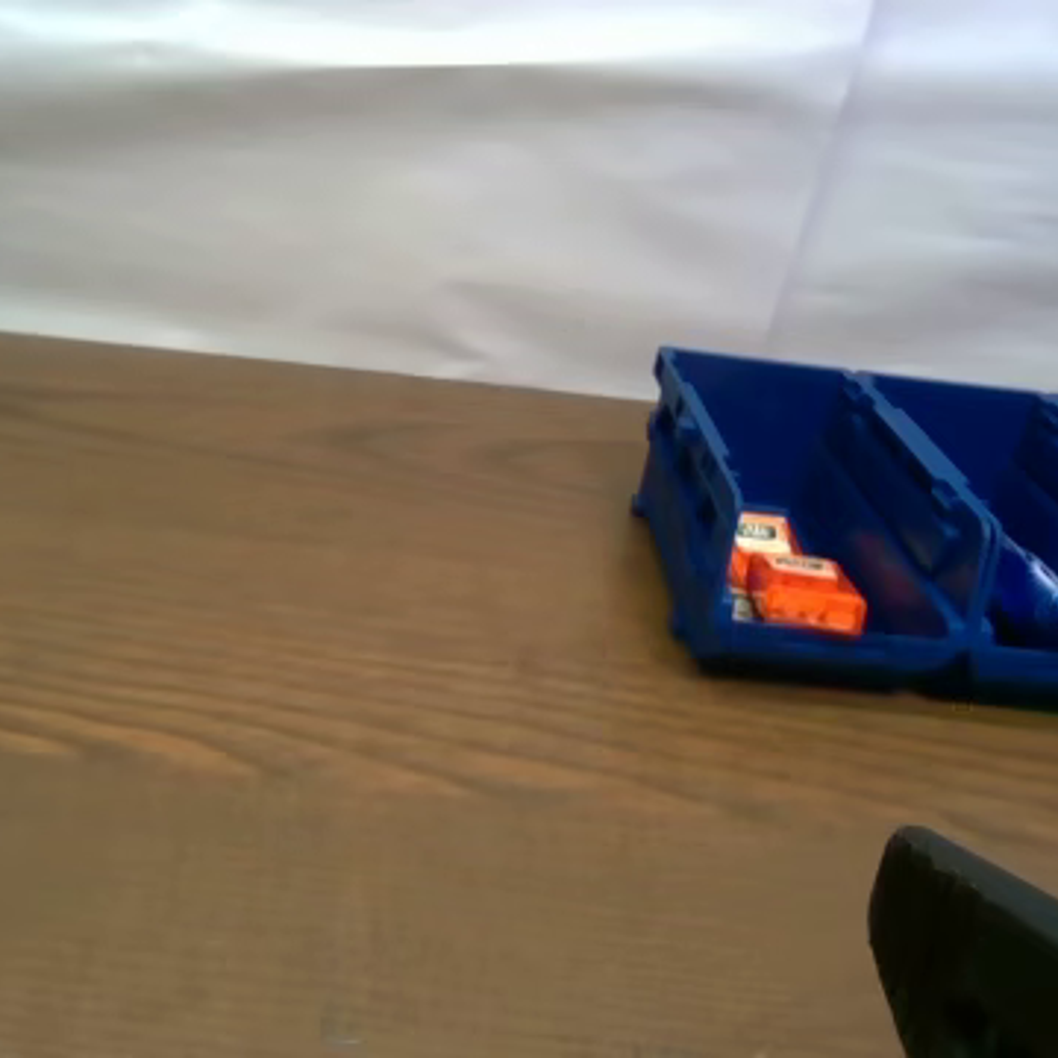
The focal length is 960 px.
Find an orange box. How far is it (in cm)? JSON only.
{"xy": [803, 592], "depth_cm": 37.2}
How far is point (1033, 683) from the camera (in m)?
0.371
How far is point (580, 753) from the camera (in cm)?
34.3
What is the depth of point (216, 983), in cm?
25.5
